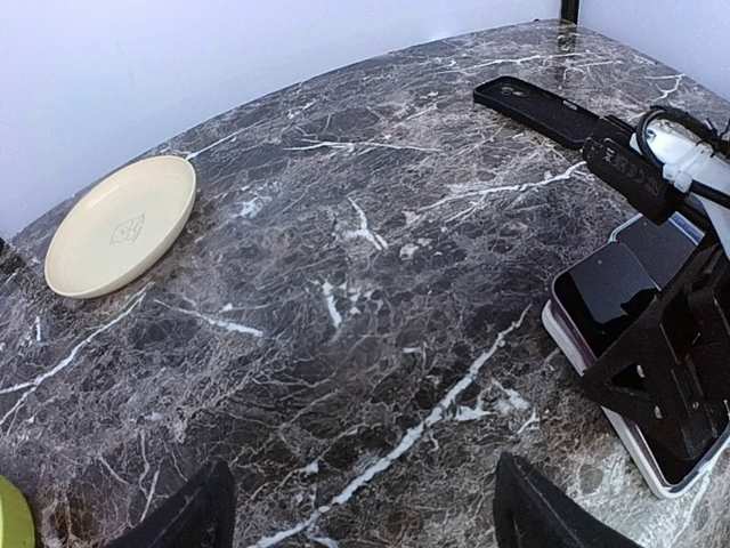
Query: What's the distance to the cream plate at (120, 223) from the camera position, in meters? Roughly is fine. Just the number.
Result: 0.38
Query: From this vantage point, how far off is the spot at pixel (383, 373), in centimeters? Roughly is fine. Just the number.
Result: 23
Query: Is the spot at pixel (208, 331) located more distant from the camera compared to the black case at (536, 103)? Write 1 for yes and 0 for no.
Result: 0
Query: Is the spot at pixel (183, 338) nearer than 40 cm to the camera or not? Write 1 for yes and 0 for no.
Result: 1
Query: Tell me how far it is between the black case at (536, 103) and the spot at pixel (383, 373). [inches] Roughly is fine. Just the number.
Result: 14
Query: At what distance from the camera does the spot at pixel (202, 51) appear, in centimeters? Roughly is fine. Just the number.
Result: 46
